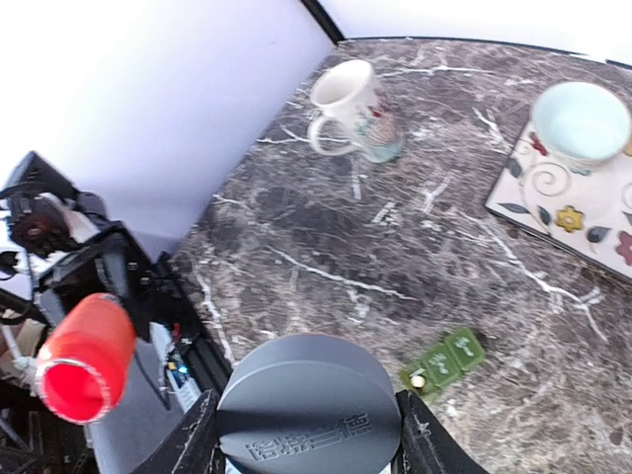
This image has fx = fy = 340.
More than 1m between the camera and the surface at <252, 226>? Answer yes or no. No
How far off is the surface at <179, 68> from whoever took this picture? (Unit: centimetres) 64cm from the camera.
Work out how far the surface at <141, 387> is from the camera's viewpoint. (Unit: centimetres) 60cm or so.
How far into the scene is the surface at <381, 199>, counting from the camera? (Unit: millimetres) The camera is 469mm from the surface at <381, 199>.
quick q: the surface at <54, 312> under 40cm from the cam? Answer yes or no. Yes
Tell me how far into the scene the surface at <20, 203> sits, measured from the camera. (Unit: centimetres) Its depth is about 17cm.
